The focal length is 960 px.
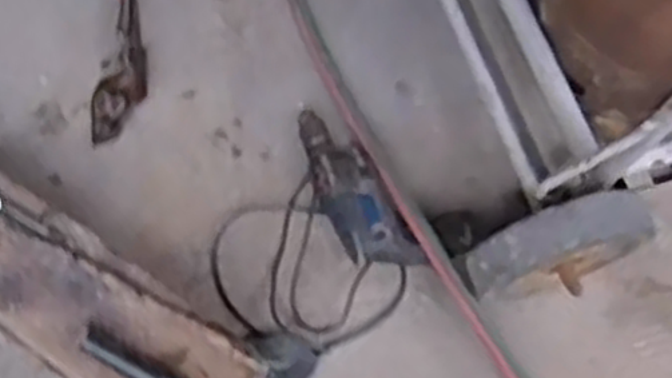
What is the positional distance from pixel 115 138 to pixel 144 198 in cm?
11.5

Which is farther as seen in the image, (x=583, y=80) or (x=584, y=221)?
(x=583, y=80)

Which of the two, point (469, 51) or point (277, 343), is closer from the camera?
point (277, 343)

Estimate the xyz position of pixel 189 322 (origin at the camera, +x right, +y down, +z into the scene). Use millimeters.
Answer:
(-179, 163, 1155)

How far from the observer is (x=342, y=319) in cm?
136.4

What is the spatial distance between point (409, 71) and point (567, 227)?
0.417 meters

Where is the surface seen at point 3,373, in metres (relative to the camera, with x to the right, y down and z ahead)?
(-0.456, 0.254, 1.267)

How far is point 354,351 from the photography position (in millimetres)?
1325

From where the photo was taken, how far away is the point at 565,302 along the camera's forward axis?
1394 millimetres

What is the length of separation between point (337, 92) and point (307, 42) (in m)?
0.096

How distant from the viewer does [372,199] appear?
1369mm

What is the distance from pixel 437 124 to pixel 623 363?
1.422ft

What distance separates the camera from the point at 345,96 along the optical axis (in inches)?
58.79

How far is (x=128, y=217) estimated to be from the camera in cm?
135.7

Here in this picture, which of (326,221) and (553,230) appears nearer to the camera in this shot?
(553,230)

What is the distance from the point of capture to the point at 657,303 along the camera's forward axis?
146.9cm

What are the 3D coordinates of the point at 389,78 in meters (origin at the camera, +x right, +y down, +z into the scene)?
(0.081, -0.172, 1.518)

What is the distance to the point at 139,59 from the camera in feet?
4.769

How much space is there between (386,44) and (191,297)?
523mm

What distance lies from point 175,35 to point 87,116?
0.195 metres

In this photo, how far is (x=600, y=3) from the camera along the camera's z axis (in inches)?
49.68
